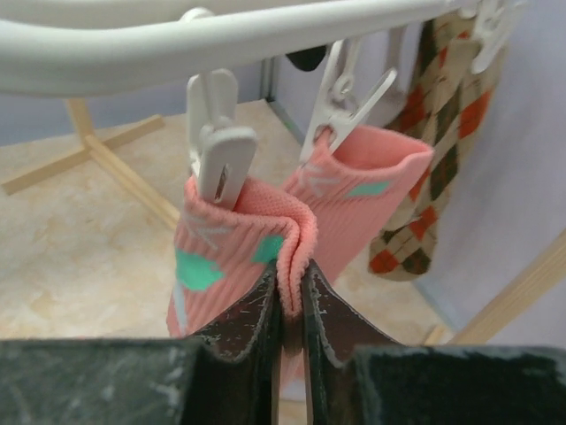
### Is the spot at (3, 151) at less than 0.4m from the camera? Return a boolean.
false

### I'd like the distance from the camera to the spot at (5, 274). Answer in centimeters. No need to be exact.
50cm

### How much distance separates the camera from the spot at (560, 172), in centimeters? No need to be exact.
36cm

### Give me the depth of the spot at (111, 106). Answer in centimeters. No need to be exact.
74cm

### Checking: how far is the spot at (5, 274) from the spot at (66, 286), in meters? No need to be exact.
0.08m

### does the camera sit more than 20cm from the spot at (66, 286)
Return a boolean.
true

